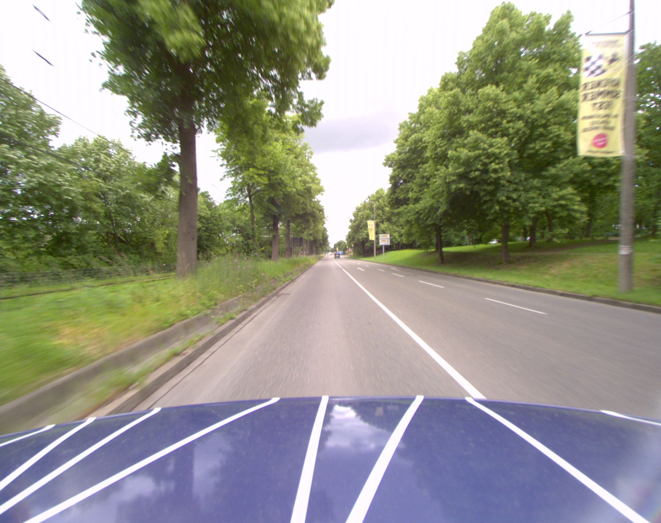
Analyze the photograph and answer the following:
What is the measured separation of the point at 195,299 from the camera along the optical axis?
20.0 feet

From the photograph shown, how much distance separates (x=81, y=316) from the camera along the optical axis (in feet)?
15.4

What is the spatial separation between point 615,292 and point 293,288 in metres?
12.0

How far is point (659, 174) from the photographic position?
1924cm

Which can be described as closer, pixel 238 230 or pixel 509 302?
pixel 509 302

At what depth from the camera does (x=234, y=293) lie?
8211mm

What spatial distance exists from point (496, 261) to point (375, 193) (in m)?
53.9

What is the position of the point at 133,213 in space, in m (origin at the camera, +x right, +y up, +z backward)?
(-20.17, 4.91, -28.16)

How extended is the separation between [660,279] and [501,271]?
7.74 meters

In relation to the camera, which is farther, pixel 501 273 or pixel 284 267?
pixel 284 267

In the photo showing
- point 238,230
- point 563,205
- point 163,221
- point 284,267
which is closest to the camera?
point 563,205

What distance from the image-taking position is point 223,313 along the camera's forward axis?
6.72 m

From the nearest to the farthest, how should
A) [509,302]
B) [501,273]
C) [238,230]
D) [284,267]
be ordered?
1. [509,302]
2. [501,273]
3. [284,267]
4. [238,230]

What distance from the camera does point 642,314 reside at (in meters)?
7.27

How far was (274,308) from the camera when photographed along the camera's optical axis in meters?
8.80

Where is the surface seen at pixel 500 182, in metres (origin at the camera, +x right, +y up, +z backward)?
(8.64, 4.03, -14.31)

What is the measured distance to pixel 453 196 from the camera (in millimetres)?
17670

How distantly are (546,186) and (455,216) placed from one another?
34.4 ft

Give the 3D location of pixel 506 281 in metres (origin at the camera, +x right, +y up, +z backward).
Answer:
(8.05, -0.91, -12.95)

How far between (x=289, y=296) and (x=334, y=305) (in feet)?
9.04

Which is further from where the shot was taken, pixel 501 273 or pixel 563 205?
pixel 501 273

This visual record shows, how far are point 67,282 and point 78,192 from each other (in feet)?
21.3

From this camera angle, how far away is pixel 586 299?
881 cm
